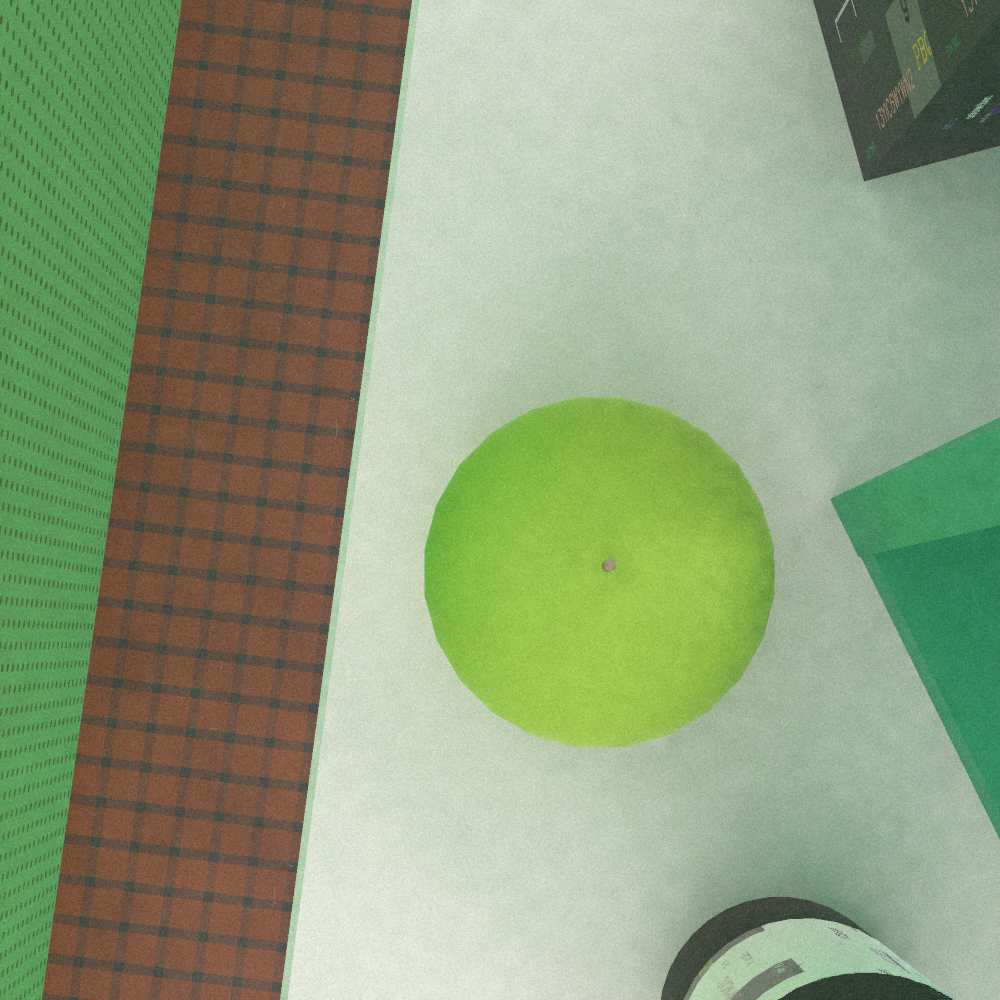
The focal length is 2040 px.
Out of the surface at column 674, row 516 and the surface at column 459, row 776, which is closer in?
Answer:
surface at column 674, row 516
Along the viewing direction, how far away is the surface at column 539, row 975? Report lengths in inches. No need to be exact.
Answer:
20
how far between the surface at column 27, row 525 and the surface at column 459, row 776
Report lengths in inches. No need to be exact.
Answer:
24
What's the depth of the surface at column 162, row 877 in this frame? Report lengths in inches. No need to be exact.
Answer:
50
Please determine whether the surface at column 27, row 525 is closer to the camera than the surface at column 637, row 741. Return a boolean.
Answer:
False
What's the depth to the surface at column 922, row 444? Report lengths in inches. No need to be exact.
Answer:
20
